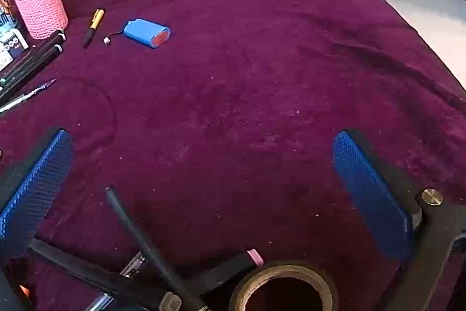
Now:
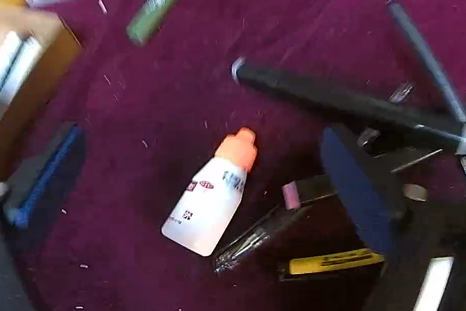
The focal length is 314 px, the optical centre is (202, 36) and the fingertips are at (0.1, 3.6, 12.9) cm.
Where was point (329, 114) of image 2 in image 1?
[79, 280]
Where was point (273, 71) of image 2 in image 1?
[46, 241]
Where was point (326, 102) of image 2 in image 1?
[71, 270]
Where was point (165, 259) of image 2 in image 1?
out of view
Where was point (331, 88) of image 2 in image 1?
[73, 259]
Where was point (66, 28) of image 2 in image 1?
out of view
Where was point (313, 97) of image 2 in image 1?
[67, 266]
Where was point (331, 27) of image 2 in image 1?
[91, 201]
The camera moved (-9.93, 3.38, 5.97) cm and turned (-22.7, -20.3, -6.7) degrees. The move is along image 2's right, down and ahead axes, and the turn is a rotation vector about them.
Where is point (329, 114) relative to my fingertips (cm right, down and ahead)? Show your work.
Match in image 1: (79, 280)
Lens distortion: too large to triangulate
Depth ≈ 16.0 cm
Right of the camera ≈ 7.0 cm
Down from the camera ≈ 4.3 cm
From the fingertips = (right, down, depth) - fingertips = (7.0, 4.3, 16.0) - (0.1, 3.6, 12.9) = (6.9, 0.7, 3.1) cm
Would closing now pinch that exact spot? no
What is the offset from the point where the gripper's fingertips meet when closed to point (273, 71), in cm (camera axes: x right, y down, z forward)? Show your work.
Match in image 1: (46, 241)
Lens distortion: too large to triangulate
Depth ≈ 18.2 cm
Right of the camera = (x - centre x) · depth / focal length = (273 - 202) · 18.2 / 314 = 4.1 cm
Down from the camera = (y - centre y) · depth / focal length = (71 - 36) · 18.2 / 314 = 2.0 cm
From the fingertips = (right, down, depth) - fingertips = (4.1, 2.0, 18.2) - (0.1, 3.6, 12.9) = (4.0, -1.6, 5.3) cm
Would closing now pinch that exact spot? no
